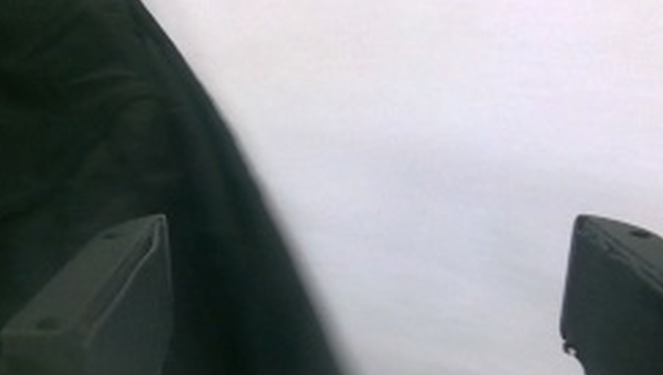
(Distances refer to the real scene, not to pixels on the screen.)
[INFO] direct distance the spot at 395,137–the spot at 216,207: 0.058 metres
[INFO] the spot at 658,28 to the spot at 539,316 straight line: 0.120 metres
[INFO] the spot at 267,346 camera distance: 0.149 metres
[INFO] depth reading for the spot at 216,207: 0.176 metres
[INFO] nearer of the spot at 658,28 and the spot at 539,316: the spot at 539,316
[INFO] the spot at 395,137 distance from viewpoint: 0.180 metres
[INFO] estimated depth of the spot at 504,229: 0.159 metres
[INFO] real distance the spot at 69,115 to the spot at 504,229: 0.149 metres
